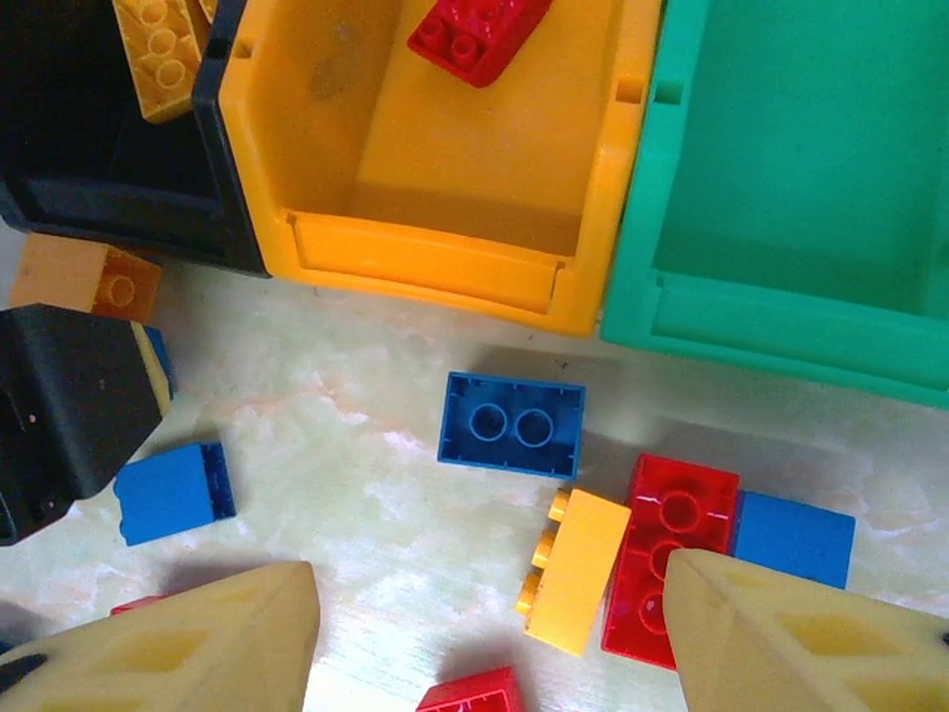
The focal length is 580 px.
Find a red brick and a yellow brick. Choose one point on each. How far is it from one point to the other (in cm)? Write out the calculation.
Red brick: at (679, 512), depth ≈ 18.8 cm
Yellow brick: at (574, 571), depth ≈ 17.9 cm
Offset across the image ≈ 3.9 cm
Depth offset = 18.8 - 17.9 = 0.9 cm
Distance = sqrt(offset across the image^2 + depth offset^2) = sqrt(3.9^2 + 0.9^2) = 4.0 cm
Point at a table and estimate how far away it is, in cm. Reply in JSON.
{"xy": [371, 488], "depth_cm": 22.6}
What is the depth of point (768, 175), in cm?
21.6
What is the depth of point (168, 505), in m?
0.22
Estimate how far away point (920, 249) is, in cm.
20.4
